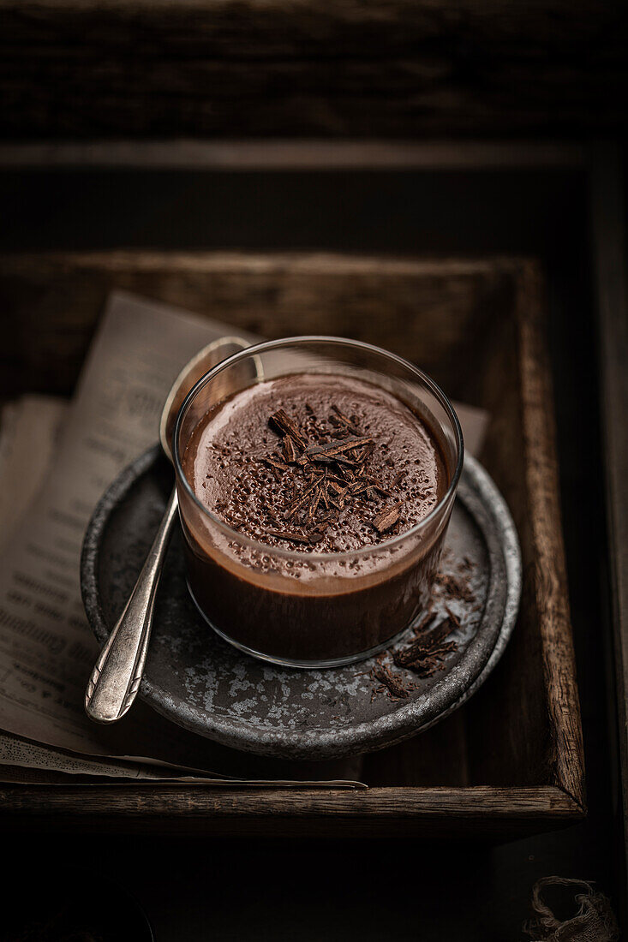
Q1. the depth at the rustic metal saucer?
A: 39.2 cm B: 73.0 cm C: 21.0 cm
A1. A: 39.2 cm

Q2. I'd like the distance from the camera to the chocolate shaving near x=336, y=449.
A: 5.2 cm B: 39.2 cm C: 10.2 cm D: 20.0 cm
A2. B: 39.2 cm

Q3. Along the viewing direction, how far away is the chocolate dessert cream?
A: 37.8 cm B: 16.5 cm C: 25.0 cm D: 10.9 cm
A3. A: 37.8 cm

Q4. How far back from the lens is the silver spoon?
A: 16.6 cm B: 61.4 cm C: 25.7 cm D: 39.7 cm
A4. D: 39.7 cm

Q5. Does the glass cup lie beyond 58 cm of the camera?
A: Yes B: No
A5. B: No

